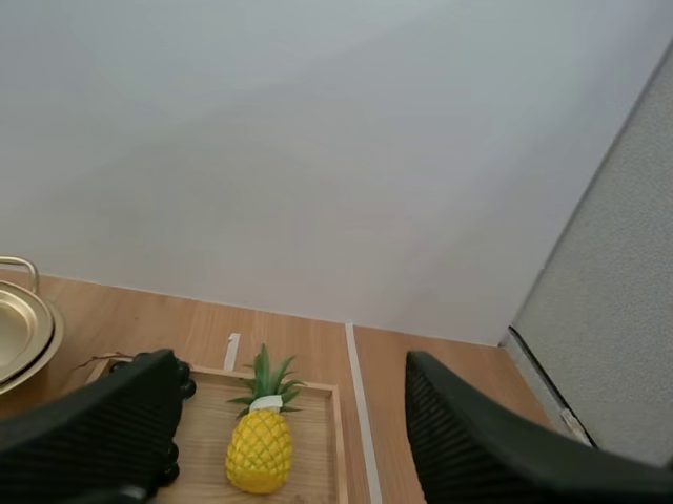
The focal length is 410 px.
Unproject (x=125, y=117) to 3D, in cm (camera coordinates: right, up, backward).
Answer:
(-24.3, 15.9, -46.0)

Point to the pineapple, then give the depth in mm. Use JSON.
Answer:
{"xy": [259, 445], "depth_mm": 342}

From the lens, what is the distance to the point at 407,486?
0.41 meters

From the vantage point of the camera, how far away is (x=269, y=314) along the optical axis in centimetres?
60.2

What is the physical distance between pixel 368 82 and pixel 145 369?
0.44 metres

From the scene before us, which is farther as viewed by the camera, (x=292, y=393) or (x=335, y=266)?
(x=335, y=266)

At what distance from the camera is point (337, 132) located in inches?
19.34

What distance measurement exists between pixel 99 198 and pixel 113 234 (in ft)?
0.17

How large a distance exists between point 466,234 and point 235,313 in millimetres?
348

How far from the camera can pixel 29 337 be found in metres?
0.37

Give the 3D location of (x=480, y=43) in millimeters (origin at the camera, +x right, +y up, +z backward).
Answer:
(160, 242, -459)

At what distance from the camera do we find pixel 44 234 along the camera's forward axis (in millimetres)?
522

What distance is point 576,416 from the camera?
20.26 inches

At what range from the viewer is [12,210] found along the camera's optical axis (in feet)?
1.65

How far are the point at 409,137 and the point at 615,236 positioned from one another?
0.28 metres

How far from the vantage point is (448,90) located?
48.1 centimetres

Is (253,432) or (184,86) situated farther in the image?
(184,86)

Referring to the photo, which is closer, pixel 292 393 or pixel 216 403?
pixel 292 393
